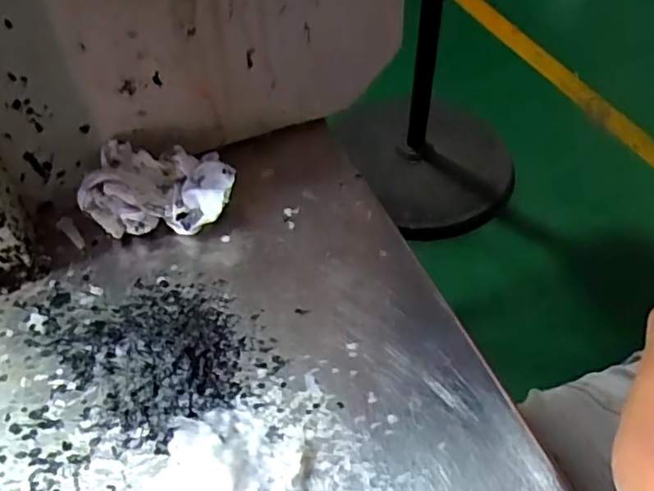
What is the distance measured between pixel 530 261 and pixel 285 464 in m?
1.120

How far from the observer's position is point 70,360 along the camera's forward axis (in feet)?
0.798

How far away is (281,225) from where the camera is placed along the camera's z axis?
28.5 centimetres

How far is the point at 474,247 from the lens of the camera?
48.50 inches

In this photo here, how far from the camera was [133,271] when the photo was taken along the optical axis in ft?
0.888

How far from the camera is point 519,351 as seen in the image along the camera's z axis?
1206mm

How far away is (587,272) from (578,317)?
0.314ft

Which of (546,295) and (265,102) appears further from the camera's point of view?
(546,295)

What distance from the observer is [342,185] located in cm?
29.7

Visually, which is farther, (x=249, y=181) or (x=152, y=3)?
(x=249, y=181)

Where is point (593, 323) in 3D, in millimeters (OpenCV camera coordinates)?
(528, 154, 1219)

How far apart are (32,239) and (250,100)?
11.9 centimetres

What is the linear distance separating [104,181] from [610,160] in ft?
4.221

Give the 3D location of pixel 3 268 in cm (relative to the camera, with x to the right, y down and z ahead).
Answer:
(-13.6, 1.0, 26.0)

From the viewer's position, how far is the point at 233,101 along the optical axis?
299mm

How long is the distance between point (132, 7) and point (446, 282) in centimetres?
103.7

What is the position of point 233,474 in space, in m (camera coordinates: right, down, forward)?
(-0.030, 0.075, 0.201)

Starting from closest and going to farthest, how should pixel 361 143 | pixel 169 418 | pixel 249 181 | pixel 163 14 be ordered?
pixel 169 418 < pixel 163 14 < pixel 249 181 < pixel 361 143

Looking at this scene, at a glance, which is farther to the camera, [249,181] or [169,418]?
[249,181]

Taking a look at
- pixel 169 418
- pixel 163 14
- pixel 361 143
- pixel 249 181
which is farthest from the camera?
pixel 361 143

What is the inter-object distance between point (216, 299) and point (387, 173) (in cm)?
99.3

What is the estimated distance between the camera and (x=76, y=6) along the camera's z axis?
23.6cm

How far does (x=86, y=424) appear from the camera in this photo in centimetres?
22.6
